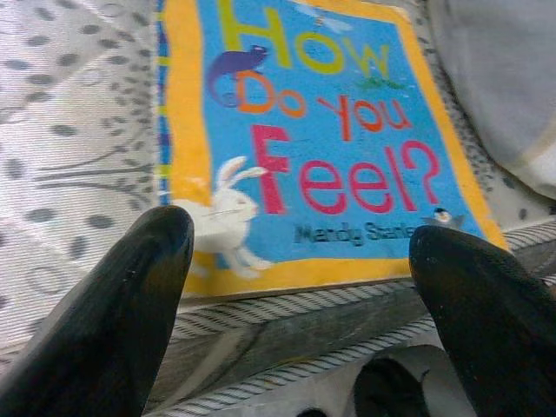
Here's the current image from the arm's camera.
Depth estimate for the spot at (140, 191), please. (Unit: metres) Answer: ~0.127m
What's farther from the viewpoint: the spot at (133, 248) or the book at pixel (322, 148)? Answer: the book at pixel (322, 148)
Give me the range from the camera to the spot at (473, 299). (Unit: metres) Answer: ~0.073m
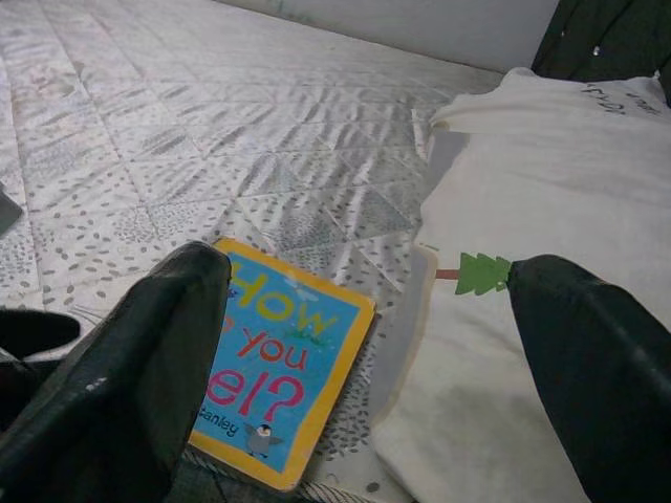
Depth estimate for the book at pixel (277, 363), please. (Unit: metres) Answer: ~0.315m
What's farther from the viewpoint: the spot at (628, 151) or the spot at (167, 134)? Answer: the spot at (167, 134)
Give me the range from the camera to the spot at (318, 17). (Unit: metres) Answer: ~1.338m
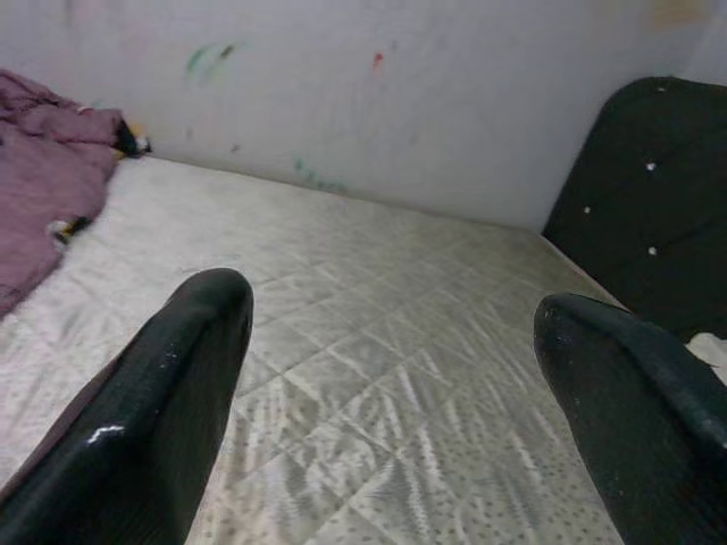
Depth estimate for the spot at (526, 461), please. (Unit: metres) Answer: ~0.623m
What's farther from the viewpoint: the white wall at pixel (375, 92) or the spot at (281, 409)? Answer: the white wall at pixel (375, 92)
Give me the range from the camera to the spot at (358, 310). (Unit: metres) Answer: ~0.837m
